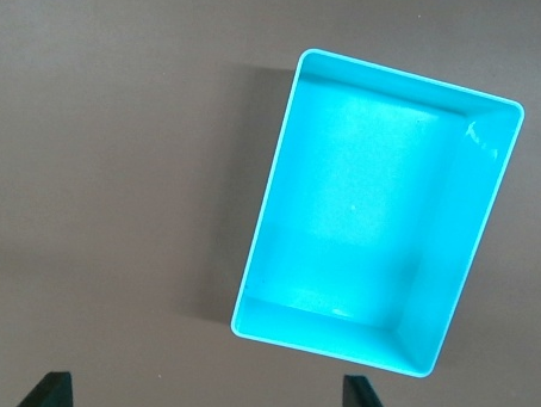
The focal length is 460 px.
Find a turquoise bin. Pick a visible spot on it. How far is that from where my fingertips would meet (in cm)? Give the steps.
Where the fingertips would meet: pixel (211, 386), depth: about 16.4 cm
Turquoise bin: pixel (391, 156), depth: about 57.9 cm
Forward = object depth - fingertip depth = 57.9 - 16.4 = 41.5 cm
Right of the fingertips: about 19.8 cm
Down from the fingertips: about -13.6 cm
Total distance = sqrt(forward^2 + right^2 + down^2) = sqrt(41.5^2 + 19.8^2 + (-13.6)^2) = 48.0 cm
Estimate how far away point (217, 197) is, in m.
0.593
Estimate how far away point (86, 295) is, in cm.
62.2
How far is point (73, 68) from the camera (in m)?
0.563
